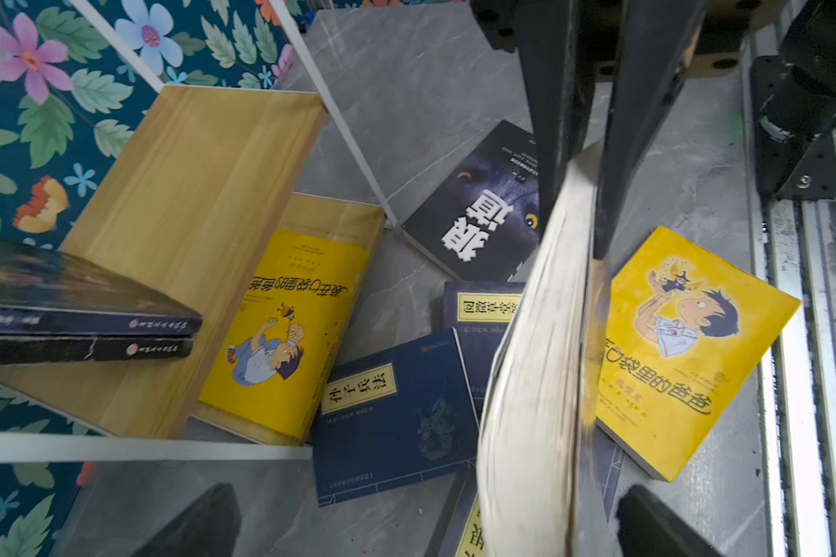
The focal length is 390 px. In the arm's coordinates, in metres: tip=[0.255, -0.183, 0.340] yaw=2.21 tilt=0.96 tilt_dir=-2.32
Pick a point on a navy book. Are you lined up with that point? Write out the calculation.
Navy book: pixel (396, 428)
Going straight down, the gripper lands at: (518, 495)
Error right in the image: about -0.118 m
Error up in the image: about 0.059 m
Image right, in the arm's axes = (cos(yaw), sin(yaw)) = (cos(2.21), sin(2.21)) = (-0.597, 0.803)
Image up, in the arm's axes = (-sin(yaw), cos(yaw)) = (-0.803, -0.597)
Move = error right * image right + error up * image up = -0.118 * (-0.597, 0.803) + 0.059 * (-0.803, -0.597) = (0.023, -0.130) m
Goal = tip + move = (0.255, -0.183) + (0.023, -0.130) = (0.278, -0.313) m
Length of the move = sqrt(0.023^2 + (-0.130)^2) = 0.132 m
Lined up (within 0.02 m)? 0.132 >= 0.02, so no
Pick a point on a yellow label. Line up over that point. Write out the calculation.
Yellow label: pixel (372, 384)
Going straight down, the gripper lands at: (518, 495)
Error right in the image: about -0.147 m
Error up in the image: about 0.103 m
Image right, in the arm's axes = (cos(yaw), sin(yaw)) = (cos(2.21), sin(2.21)) = (-0.597, 0.803)
Image up, in the arm's axes = (-sin(yaw), cos(yaw)) = (-0.803, -0.597)
Move = error right * image right + error up * image up = -0.147 * (-0.597, 0.803) + 0.103 * (-0.803, -0.597) = (0.005, -0.180) m
Goal = tip + move = (0.255, -0.183) + (0.005, -0.180) = (0.260, -0.363) m
Length of the move = sqrt(0.005^2 + (-0.180)^2) = 0.180 m
Lined up before moving (within 0.02 m)? 0.180 >= 0.02, so no
